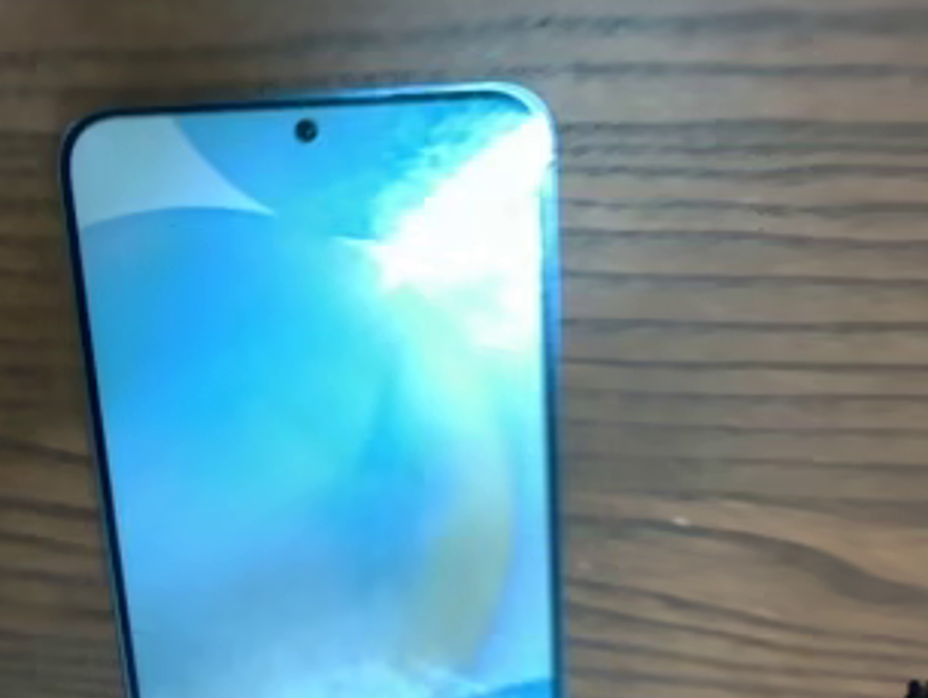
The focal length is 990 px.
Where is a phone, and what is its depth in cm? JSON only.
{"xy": [313, 235], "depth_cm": 15.4}
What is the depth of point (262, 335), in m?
0.16
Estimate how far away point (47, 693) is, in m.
0.17
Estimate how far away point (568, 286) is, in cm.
17.0
